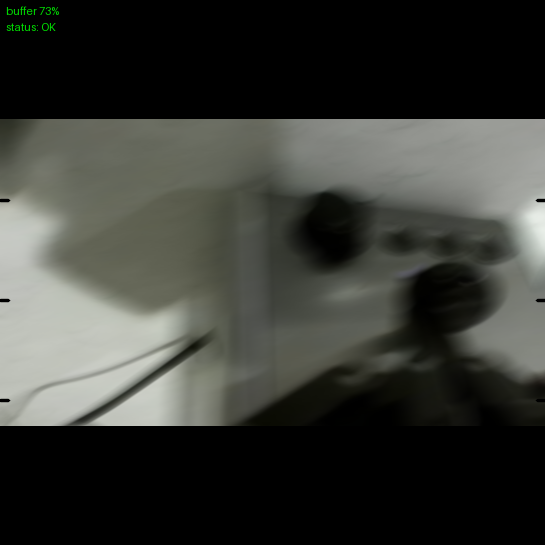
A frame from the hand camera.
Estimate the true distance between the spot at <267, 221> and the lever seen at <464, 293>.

~9.3 centimetres

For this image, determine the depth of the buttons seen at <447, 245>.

~21.5 centimetres

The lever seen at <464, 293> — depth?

~15.4 centimetres

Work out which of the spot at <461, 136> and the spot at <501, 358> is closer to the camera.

the spot at <501, 358>

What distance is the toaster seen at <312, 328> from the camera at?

~18.4 centimetres

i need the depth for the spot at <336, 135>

~22.7 centimetres

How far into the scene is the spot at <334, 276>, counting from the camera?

~19.9 centimetres

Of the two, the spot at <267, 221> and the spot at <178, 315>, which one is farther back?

the spot at <178, 315>

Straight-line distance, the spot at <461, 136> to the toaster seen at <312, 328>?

~12.1 centimetres

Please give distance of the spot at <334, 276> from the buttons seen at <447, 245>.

~5.6 centimetres

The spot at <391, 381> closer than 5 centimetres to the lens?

no

